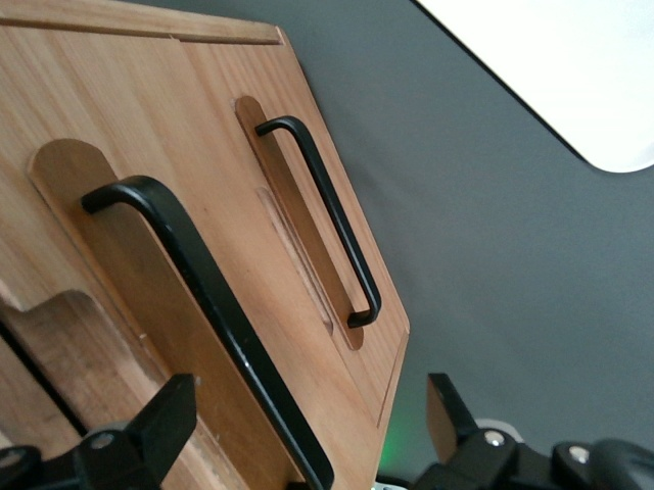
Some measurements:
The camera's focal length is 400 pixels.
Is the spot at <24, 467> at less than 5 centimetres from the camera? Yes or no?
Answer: No.
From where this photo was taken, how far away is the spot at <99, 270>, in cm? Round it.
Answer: It's 14 centimetres away.
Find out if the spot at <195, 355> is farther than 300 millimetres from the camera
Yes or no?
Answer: No.
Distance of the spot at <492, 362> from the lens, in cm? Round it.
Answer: It's roughly 44 centimetres from the lens.
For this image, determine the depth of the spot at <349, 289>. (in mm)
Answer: It's 329 millimetres away.
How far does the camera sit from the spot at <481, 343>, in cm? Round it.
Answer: Somewhere near 44 centimetres.
